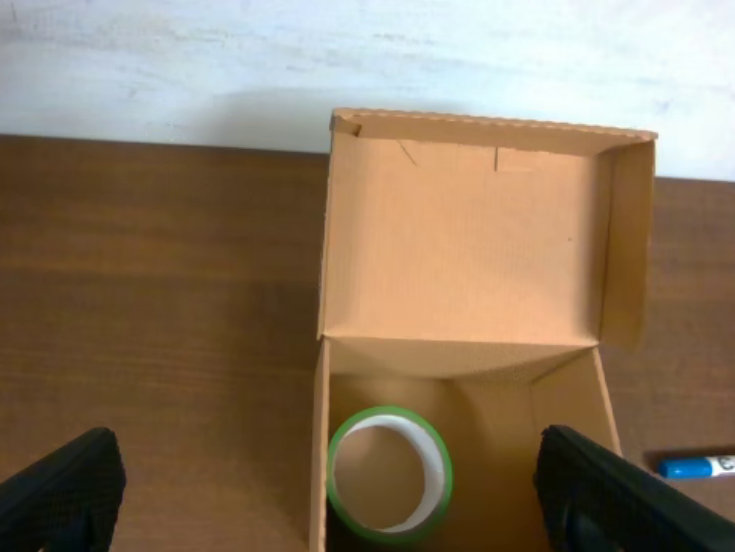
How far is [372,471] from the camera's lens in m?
0.391

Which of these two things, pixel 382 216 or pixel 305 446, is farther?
pixel 305 446

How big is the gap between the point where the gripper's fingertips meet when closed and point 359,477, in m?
0.318

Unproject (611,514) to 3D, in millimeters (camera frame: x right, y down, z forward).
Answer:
(36, 35, 74)

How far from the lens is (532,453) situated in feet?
1.362

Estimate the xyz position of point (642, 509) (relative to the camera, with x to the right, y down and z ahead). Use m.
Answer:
(0.036, 0.031, 0.067)

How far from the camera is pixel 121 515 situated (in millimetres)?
353

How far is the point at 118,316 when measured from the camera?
417 millimetres

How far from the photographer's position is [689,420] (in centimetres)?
44.8

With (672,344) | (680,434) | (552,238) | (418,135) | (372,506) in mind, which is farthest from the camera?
(672,344)

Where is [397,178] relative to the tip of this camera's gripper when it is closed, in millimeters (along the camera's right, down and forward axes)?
(26, -97, 232)

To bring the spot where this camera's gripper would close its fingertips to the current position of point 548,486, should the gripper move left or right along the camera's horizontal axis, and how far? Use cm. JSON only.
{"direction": "right", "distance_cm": 4.1}

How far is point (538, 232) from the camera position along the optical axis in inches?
13.47

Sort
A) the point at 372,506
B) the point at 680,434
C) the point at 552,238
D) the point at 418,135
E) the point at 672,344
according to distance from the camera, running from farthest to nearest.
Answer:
the point at 672,344, the point at 680,434, the point at 372,506, the point at 552,238, the point at 418,135

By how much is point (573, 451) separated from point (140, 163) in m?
0.503

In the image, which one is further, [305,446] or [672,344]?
[672,344]

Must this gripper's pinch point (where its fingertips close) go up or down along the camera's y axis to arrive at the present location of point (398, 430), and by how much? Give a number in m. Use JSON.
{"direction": "down", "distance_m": 0.088}

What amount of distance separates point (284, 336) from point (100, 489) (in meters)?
0.348

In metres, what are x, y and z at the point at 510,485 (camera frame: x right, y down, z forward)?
(0.114, 0.167, 0.402)

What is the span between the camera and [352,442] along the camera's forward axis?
39.9 centimetres

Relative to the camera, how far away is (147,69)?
0.418 meters

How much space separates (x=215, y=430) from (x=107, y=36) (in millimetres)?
328

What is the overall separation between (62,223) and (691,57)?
1.867ft

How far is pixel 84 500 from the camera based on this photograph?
7.8cm

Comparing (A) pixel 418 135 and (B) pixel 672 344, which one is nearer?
(A) pixel 418 135

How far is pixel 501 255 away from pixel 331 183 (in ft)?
0.406

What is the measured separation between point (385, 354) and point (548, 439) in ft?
0.897
